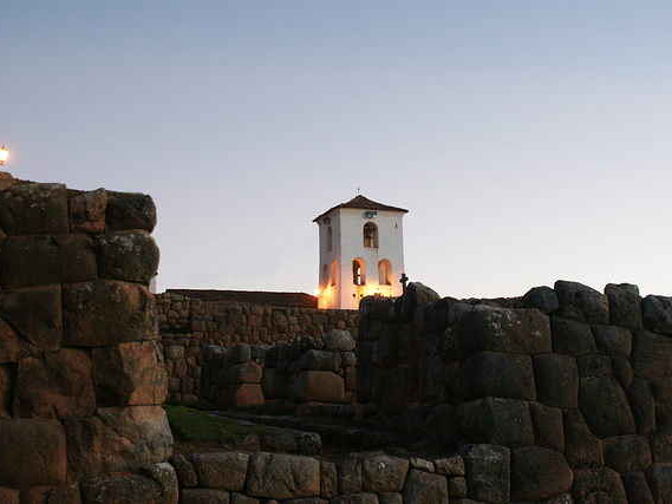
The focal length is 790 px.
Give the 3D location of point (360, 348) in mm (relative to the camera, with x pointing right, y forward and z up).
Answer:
(329, 10439, -1287)

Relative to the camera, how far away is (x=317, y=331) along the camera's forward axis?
2287cm

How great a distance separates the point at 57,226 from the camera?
6.07 meters

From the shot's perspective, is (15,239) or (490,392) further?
(490,392)

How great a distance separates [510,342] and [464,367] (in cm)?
50

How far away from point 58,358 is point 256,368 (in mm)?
9442

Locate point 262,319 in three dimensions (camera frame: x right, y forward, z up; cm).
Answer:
(-206, 2213, -190)

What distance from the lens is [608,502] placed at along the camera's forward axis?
24.8ft

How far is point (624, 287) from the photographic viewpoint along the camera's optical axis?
8.34 metres

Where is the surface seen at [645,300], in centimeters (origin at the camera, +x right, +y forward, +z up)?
(329, 836, -51)

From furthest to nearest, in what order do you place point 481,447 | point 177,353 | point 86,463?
1. point 177,353
2. point 481,447
3. point 86,463

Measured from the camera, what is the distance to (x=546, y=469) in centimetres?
727

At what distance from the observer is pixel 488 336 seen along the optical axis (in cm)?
744

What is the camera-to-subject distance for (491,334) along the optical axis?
294 inches

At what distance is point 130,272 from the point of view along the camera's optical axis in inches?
243

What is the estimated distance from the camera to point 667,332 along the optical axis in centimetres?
831

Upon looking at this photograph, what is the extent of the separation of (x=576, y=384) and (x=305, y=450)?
2825mm

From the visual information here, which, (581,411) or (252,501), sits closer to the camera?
(252,501)

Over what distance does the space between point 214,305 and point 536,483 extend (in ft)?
50.5

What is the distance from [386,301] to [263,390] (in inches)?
199

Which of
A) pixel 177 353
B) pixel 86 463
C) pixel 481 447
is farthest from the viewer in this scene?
pixel 177 353

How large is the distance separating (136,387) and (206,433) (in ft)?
6.42

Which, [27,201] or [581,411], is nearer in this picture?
[27,201]
